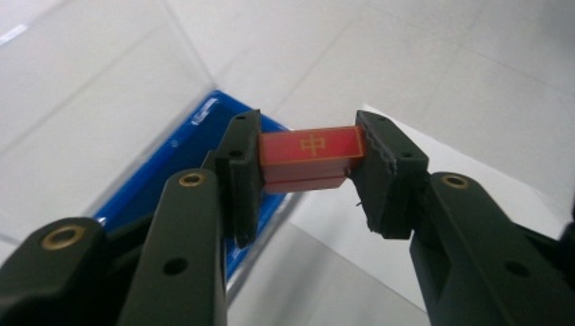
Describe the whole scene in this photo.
A dark two-fingered gripper is holding a small red object with a gold character on it. Below are a blue item and a white sheet, both lying on a pale surface with faint lines.
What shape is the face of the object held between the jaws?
Rectangular
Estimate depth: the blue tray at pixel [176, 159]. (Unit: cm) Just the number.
17.9
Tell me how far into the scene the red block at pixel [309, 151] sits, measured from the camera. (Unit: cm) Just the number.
9.8
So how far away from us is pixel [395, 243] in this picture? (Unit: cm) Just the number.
17.3
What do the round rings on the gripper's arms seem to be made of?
Brass-coloured metal
